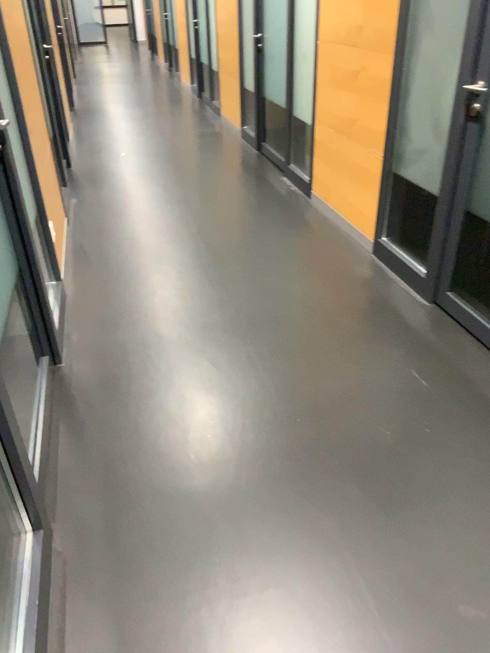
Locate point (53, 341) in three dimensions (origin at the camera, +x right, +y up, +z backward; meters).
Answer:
(-0.84, -0.10, -2.38)

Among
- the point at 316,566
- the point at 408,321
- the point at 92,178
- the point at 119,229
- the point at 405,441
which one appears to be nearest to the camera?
the point at 316,566

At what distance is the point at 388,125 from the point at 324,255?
804 millimetres

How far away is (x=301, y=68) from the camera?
4.11 m

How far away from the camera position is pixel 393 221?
3.24 meters

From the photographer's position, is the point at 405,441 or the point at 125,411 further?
the point at 125,411

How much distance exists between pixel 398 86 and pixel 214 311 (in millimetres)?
1532

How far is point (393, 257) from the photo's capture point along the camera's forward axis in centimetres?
316

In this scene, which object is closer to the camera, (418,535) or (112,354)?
(418,535)

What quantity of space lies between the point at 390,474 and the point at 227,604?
0.68m

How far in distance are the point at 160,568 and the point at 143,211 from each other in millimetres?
2966

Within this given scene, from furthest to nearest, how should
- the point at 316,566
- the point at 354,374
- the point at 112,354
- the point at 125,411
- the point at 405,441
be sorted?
1. the point at 112,354
2. the point at 354,374
3. the point at 125,411
4. the point at 405,441
5. the point at 316,566

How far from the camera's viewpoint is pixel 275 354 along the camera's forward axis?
94.5 inches

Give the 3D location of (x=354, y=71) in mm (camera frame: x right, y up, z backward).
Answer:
(655, 1466, -3205)

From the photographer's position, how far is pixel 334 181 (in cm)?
373

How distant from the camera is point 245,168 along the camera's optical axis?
4906 millimetres

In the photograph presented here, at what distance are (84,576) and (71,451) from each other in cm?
51

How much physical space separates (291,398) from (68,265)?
173 cm

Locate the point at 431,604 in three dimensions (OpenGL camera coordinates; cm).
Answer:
(49, -74, -141)

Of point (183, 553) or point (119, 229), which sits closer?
point (183, 553)

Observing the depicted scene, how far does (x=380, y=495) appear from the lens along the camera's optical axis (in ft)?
5.64

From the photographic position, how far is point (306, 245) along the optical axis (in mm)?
3424

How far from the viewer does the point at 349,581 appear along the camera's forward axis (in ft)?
4.83
